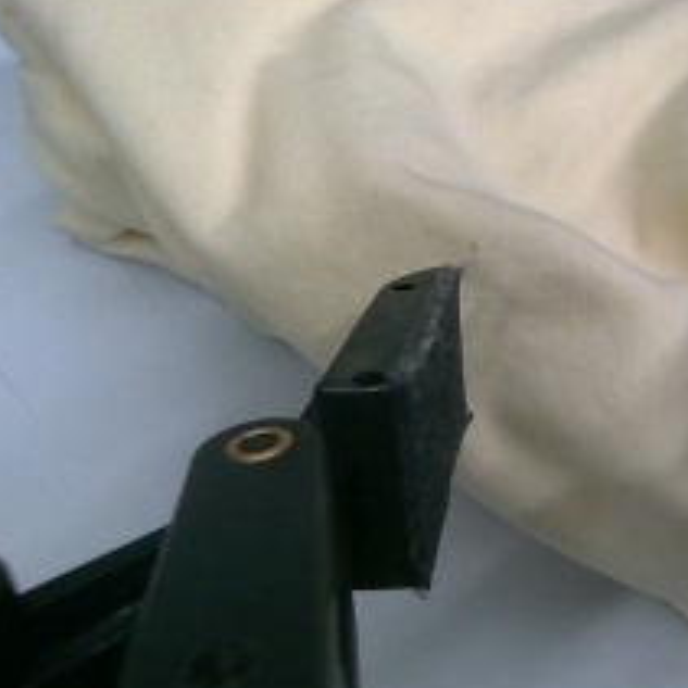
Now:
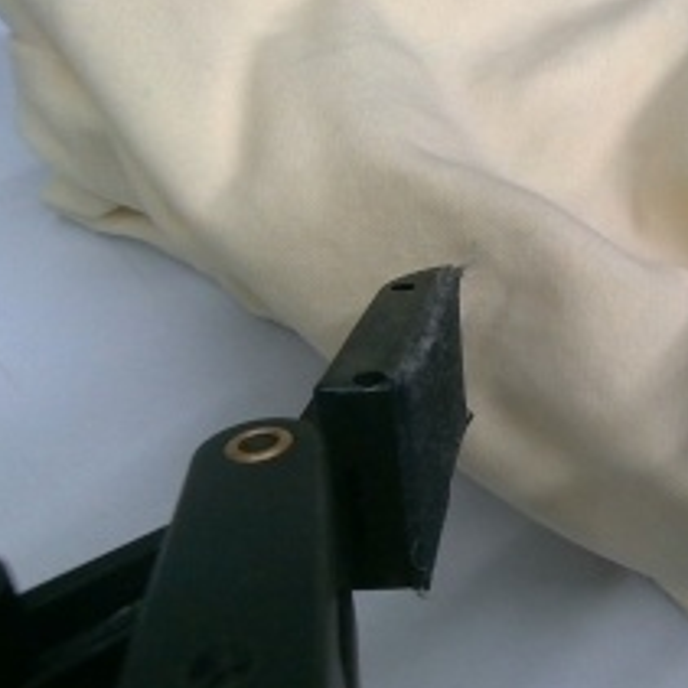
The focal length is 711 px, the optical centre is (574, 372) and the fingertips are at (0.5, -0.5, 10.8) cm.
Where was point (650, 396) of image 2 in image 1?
[652, 405]
